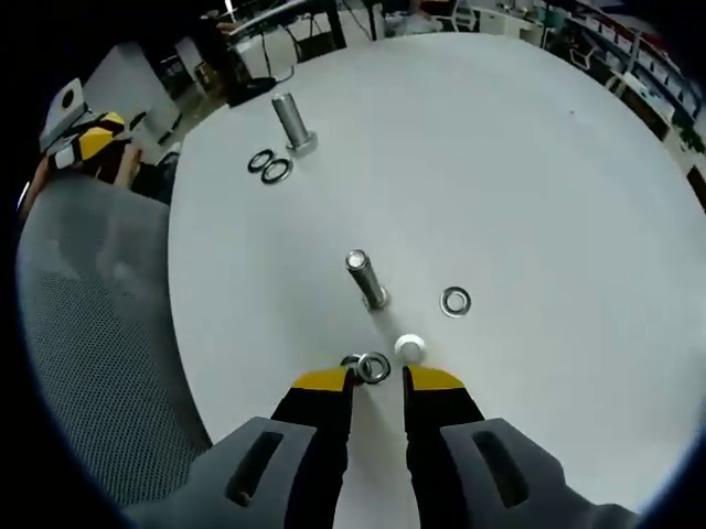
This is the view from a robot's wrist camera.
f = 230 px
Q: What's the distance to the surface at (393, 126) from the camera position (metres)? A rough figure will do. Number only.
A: 0.21
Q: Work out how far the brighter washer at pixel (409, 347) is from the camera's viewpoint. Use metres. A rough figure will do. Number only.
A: 0.13
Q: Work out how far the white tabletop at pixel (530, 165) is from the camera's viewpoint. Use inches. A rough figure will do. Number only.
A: 7
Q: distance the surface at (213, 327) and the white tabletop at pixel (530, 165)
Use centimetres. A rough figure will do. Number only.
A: 31
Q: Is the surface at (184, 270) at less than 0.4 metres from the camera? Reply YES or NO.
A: YES
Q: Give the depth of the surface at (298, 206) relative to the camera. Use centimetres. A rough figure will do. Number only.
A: 18
